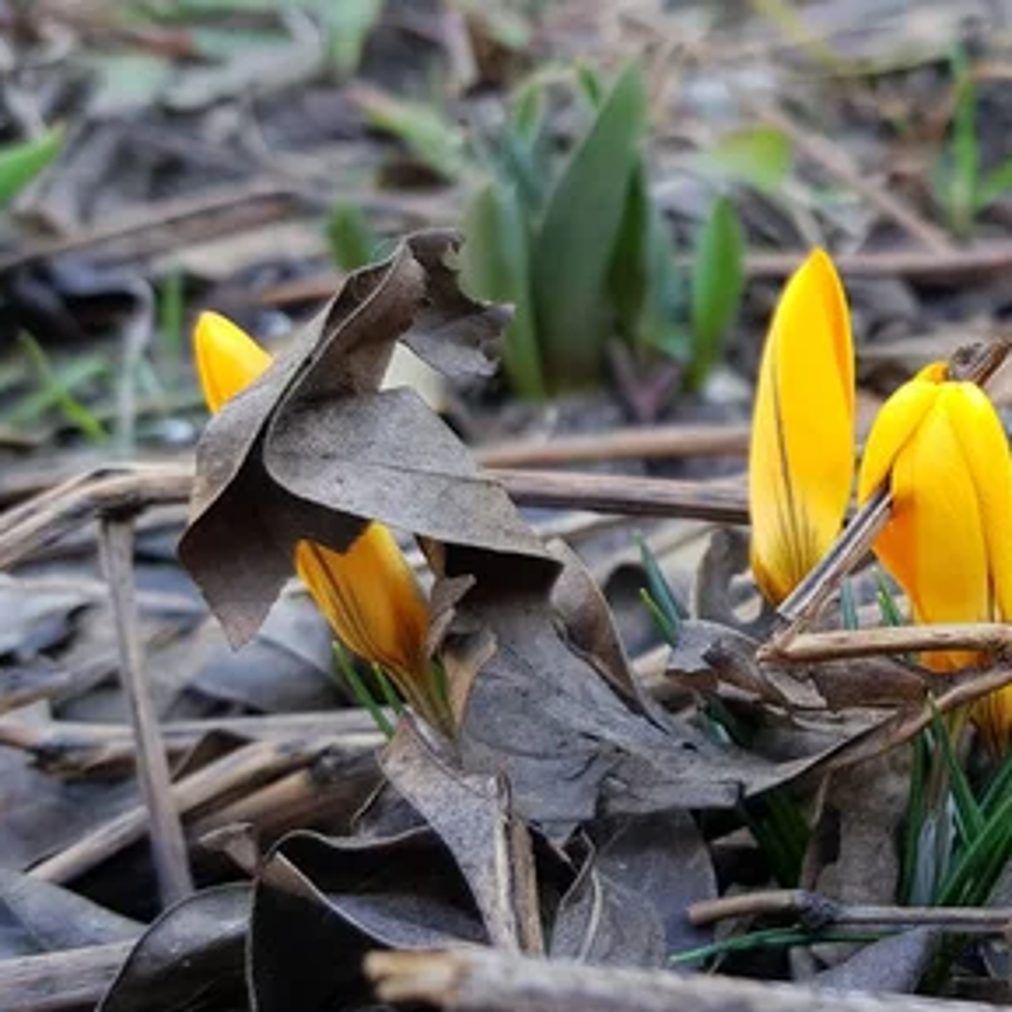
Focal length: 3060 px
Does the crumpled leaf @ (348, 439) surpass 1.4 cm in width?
Yes

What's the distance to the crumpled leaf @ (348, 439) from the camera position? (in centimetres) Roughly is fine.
Roughly 25 cm.

